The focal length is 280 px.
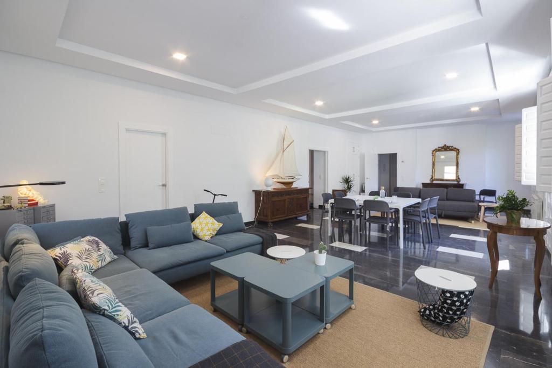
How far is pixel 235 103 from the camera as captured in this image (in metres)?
6.01

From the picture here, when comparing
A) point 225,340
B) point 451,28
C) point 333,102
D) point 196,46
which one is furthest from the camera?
point 333,102

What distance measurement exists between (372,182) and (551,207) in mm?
6946

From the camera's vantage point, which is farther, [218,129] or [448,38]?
[218,129]

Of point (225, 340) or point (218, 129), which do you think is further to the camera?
point (218, 129)

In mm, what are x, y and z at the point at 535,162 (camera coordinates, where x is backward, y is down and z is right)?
(-3707, -280, 3461)

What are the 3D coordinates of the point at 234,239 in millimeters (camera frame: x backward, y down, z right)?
(-3658, 731, -550)

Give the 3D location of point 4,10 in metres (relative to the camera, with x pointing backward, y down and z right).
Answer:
(-2.52, -1.57, -2.46)

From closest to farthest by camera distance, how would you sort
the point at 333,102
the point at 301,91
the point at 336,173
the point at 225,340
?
the point at 225,340, the point at 301,91, the point at 333,102, the point at 336,173

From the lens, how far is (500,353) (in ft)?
6.64

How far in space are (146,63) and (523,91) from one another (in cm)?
653

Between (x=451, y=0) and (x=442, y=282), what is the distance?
2521 mm

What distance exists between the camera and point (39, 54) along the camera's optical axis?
137 inches

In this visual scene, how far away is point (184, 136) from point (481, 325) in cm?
496

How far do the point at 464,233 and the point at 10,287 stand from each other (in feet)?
22.2

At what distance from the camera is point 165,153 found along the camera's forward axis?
4.99 meters

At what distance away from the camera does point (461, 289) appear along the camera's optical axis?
2172mm

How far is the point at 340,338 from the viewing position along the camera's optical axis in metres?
2.21

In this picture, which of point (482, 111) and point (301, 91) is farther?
point (482, 111)

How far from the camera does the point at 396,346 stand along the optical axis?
212 centimetres

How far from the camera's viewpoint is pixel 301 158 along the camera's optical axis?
7.88 m

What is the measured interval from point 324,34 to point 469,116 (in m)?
6.44

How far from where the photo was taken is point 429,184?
369 inches
